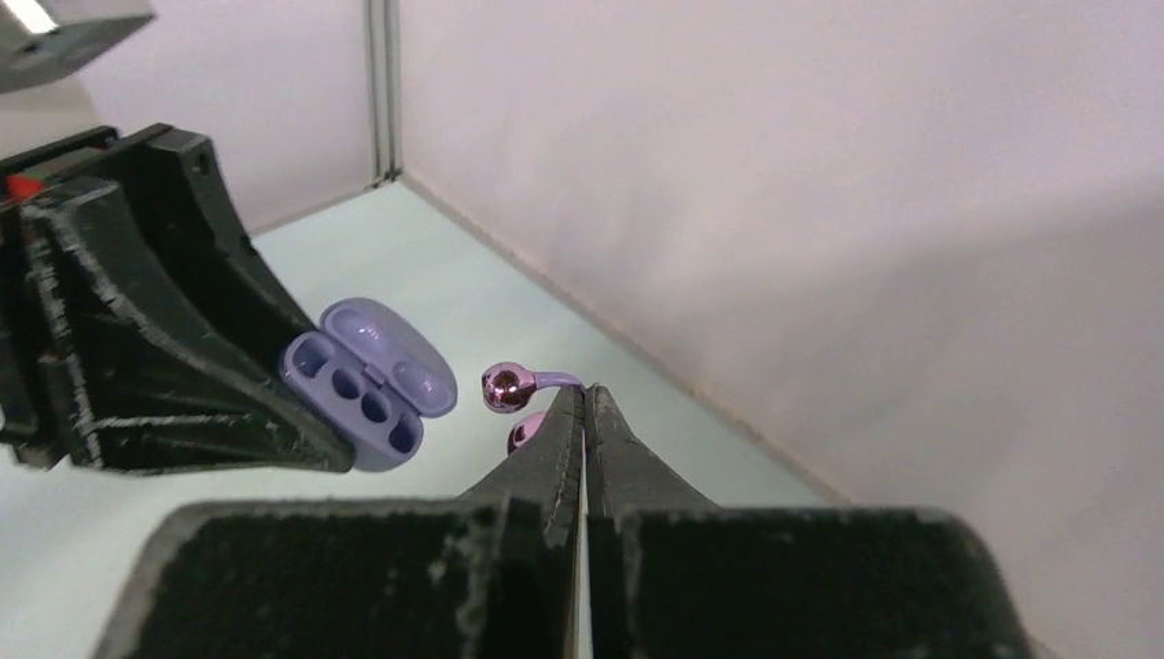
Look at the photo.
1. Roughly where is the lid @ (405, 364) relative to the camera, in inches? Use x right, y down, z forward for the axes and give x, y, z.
(-2.8, 0.5, 9.0)
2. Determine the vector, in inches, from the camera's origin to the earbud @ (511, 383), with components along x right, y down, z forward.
(-0.7, 0.5, 5.7)
